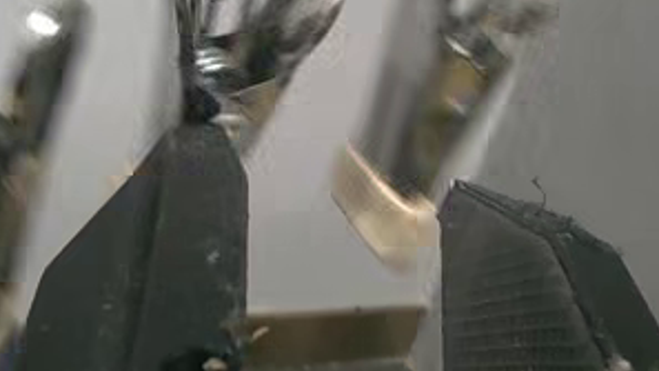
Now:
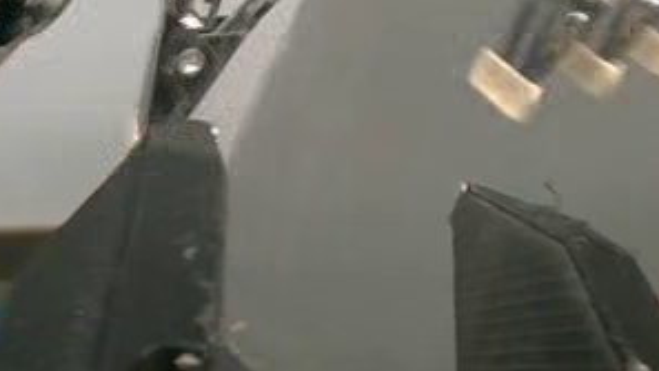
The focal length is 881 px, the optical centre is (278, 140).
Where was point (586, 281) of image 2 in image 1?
on the gripper
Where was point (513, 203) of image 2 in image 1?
on the gripper
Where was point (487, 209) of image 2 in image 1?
on the gripper
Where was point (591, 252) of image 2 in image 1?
on the gripper
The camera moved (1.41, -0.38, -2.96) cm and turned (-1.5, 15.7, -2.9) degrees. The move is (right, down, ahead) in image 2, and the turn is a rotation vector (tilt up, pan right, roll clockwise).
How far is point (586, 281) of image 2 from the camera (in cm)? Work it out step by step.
Same point in image 1: it moves with the camera, so can't triangulate
Estimated depth ≈ 7.6 cm
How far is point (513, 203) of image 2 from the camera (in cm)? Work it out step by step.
Same point in image 1: it moves with the camera, so can't triangulate
Estimated depth ≈ 9.0 cm
